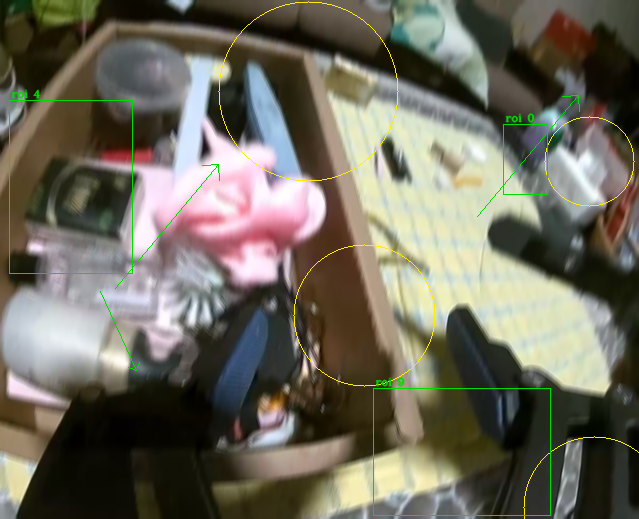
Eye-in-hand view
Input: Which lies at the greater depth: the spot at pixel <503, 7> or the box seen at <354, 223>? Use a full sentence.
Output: Out of the spot at pixel <503, 7> and the box seen at <354, 223>, the one further from the camera is the spot at pixel <503, 7>.
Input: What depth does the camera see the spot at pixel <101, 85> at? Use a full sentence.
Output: From where the picture was taken, the spot at pixel <101, 85> is about 17.7 centimetres away.
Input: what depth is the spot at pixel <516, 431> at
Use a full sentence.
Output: The picture puts the spot at pixel <516, 431> at a depth of 6.3 centimetres.
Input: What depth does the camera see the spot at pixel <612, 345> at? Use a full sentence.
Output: The z-distance from the camera to the spot at pixel <612, 345> is 39.4 centimetres.
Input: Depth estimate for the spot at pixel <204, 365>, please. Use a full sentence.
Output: The spot at pixel <204, 365> lies at roughly 8.8 centimetres from the camera.
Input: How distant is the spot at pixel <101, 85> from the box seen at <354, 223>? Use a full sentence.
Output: The box seen at <354, 223> and the spot at pixel <101, 85> are 20.9 centimetres apart.
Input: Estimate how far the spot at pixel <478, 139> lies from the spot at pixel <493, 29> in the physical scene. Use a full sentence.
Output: The spot at pixel <478, 139> lies at a distance from the spot at pixel <493, 29> of about 117.6 centimetres.
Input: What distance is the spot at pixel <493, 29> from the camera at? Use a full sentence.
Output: The spot at pixel <493, 29> has a depth from the camera of 115.8 centimetres.
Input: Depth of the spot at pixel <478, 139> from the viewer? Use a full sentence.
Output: In this image, the depth of the spot at pixel <478, 139> is roughly 57.6 centimetres.
